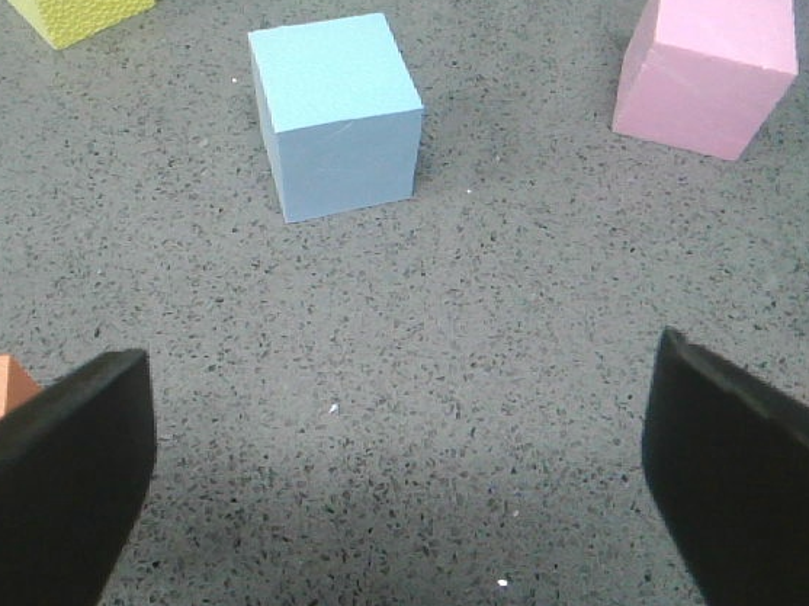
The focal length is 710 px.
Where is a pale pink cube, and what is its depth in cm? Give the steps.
Position in the image: (709, 60)
Endpoints: (629, 44), (791, 83)
Span in pixels = sqrt((791 - 629)^2 + (83 - 44)^2) = 167 px
Real span: about 8.0 cm
Depth = focal length * real span / span in pixels = 710 * 8.0 / 167 = 34.0 cm
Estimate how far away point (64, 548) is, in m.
0.08
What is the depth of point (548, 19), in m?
0.41
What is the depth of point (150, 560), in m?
0.24
